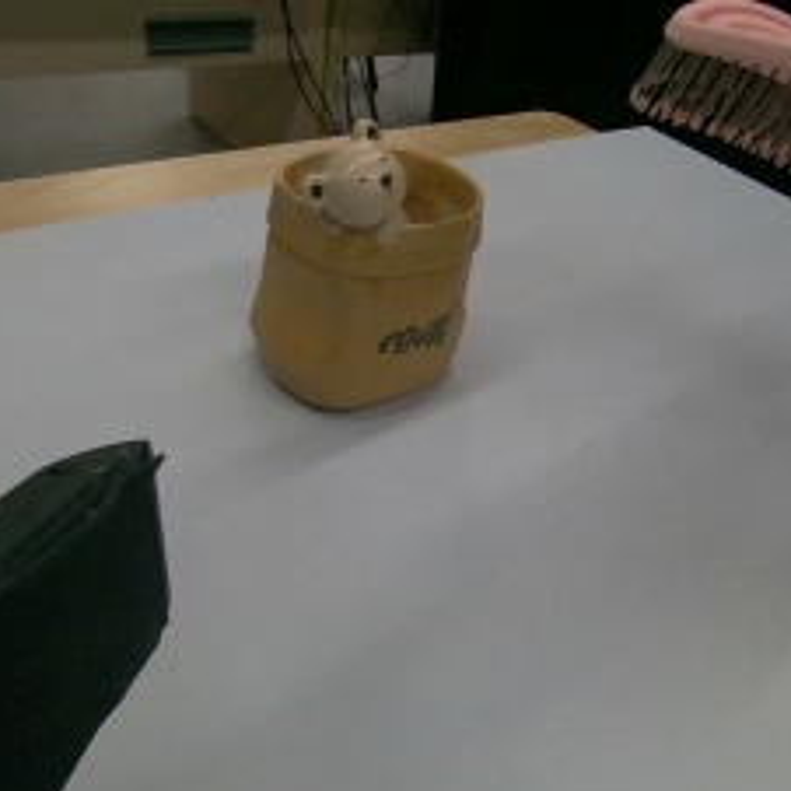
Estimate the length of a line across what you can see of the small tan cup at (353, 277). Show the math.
True size: about 7.5 cm
Edges: (263, 263), (463, 296)
Size in the image = sqrt((463 - 263)^2 + (296 - 263)^2) = 203 px
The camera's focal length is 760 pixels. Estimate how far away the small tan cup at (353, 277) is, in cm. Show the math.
Distance = focal length * true size / size in the image = 760 * 7.5 / 203 = 28.1 cm
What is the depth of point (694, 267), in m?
0.452
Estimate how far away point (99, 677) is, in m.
0.076
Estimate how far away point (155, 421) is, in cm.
27.4
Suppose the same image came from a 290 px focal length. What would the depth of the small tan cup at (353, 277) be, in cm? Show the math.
Distance = focal length * true size / size in the image = 290 * 7.5 / 203 = 10.7 cm
